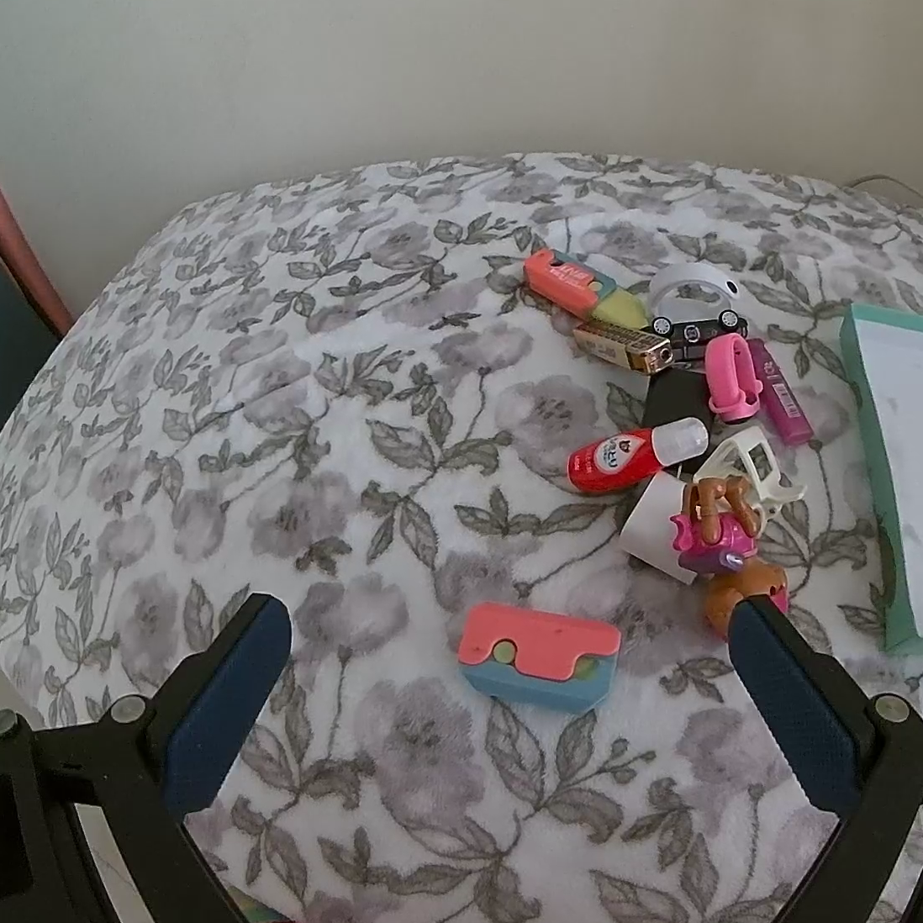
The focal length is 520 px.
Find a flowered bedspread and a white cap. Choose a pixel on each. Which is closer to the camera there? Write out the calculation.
Flowered bedspread: pixel (320, 398), depth ≈ 34.6 cm
White cap: pixel (679, 440), depth ≈ 22.9 cm
Depths: 22.9 < 34.6
Answer: white cap
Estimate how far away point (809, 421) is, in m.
0.279
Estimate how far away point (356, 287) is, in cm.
41.7
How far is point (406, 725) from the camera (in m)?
0.217
